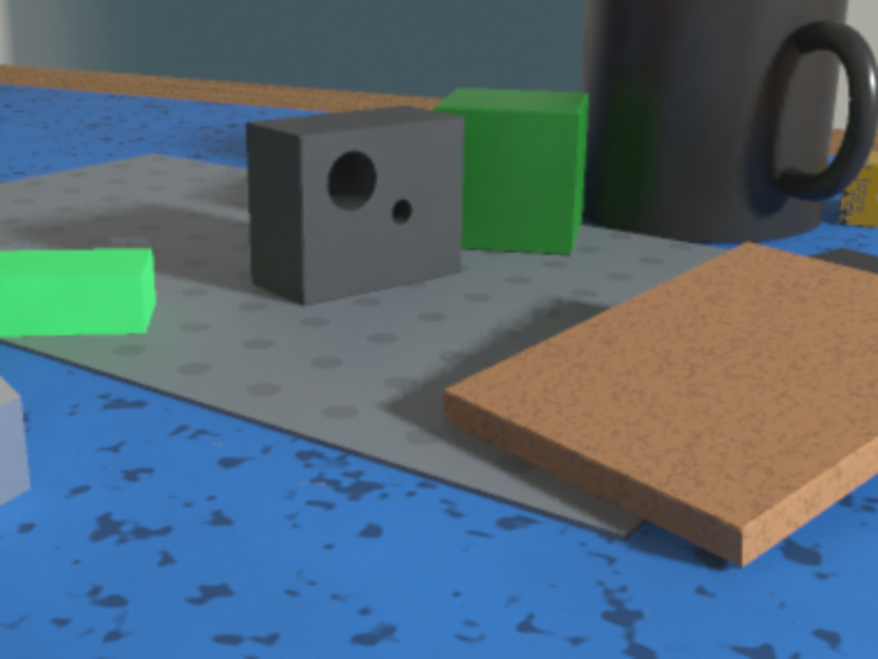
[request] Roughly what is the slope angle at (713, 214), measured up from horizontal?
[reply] 90 degrees.
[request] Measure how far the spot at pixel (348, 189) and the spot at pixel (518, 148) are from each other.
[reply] 6.7 cm.
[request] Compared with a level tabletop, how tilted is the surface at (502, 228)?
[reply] 90 degrees.
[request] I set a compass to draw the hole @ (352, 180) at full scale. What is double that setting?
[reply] 1.8 cm.
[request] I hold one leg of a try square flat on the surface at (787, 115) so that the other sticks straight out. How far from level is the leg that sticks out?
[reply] 0 degrees.
